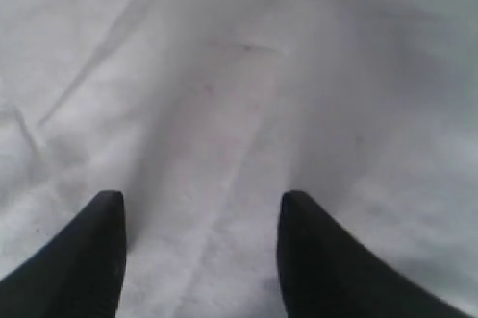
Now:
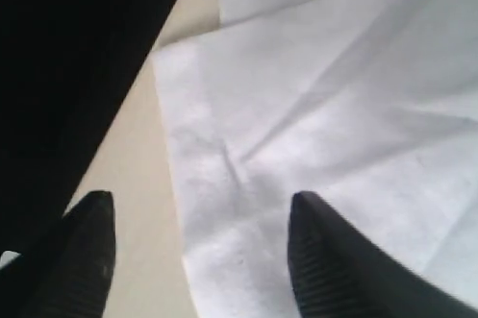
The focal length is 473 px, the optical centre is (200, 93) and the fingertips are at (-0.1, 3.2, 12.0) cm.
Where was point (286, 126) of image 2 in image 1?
[82, 80]
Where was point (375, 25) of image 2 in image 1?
out of view
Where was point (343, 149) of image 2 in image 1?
[140, 93]
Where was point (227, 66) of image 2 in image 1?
[15, 30]
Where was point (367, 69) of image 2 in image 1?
[156, 12]
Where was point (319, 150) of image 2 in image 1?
[118, 98]
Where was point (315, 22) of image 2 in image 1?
out of view
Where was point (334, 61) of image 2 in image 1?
[123, 10]
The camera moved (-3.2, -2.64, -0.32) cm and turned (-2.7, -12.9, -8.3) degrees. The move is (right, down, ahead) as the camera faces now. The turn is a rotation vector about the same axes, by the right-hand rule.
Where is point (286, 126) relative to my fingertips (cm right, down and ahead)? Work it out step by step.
Same point in image 1: (82, 80)
Lens distortion: small
Corrected for the turn = (82, 80) rotated by (2.7, 12.9, 8.3) degrees = (195, 49)
Parallax in x = 195 − 286 = -91 px
Pixels from centre = 195 − 200 = -5 px
Depth = (focal length × move right − pixels from centre × move ahead) ÷ parallax = (473 × (-3.2) − (-5) × (-0.32)) ÷ (-91) = (-1513.6 − 1.6) ÷ (-91) = -1515.2 ÷ (-91) = 16.7 cm
Right of the camera = (x − centre x) × depth ÷ focal length = (286 − 200) × 16.7 ÷ 473 = 3.0 cm
Down from the camera = (y − centre y) × depth ÷ focal length = (126 − 93) × 16.7 ÷ 473 = 1.2 cm
From the fingertips = (right, down, depth) − fingertips = (3.0, 1.2, 16.7) − (-0.1, 3.2, 12.0) = (3.1, -2.0, 4.7) cm
Between the fingers? no
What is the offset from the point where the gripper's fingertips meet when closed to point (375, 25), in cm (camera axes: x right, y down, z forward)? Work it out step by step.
Same point in image 1: out of view, so can't triangulate
Depth by eye ≈ 16.6 cm
Right of the camera = (x − centre x) × depth ÷ focal length = (375 − 200) × 16.6 ÷ 473 = 6.1 cm
Down from the camera = (y − centre y) × depth ÷ focal length = (25 − 93) × 16.6 ÷ 473 = -2.4 cm
From the fingertips = (right, down, depth) − fingertips = (6.1, -2.4, 16.6) − (-0.1, 3.2, 12.0) = (6.2, -5.6, 4.6) cm
Between the fingers? no
